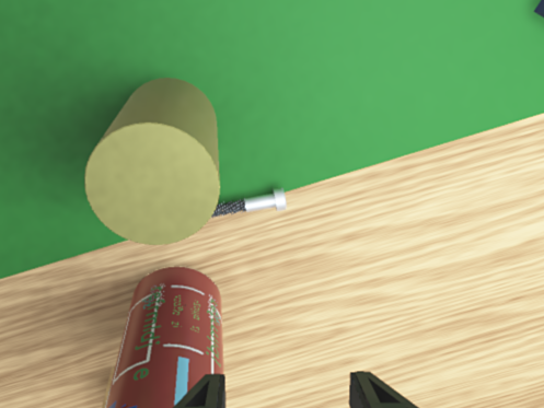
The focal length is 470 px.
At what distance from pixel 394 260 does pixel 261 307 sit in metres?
0.09

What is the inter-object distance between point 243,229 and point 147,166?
0.11 m

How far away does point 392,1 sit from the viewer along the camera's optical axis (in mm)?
223

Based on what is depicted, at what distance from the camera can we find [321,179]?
258 millimetres

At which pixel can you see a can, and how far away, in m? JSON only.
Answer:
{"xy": [161, 359], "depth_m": 0.200}

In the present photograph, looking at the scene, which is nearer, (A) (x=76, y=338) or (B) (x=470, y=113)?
(B) (x=470, y=113)

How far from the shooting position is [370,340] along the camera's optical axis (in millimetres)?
314

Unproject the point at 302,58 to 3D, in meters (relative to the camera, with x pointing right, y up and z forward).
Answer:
(0.015, 0.070, 0.229)

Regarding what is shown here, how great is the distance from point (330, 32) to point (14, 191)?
0.588 feet

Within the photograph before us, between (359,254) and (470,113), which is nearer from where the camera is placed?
(470,113)

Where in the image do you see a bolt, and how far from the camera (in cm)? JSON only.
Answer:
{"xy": [253, 204], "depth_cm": 24.9}

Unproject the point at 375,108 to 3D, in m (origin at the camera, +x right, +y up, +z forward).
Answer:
(0.053, 0.049, 0.245)

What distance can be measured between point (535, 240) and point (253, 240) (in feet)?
0.57

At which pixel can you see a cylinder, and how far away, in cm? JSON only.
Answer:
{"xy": [157, 165], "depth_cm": 15.9}

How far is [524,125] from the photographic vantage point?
0.26m

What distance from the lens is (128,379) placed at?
7.65 inches

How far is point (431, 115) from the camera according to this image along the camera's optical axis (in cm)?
25.0

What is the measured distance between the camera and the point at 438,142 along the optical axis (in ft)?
0.84

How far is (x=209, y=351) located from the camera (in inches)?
8.58
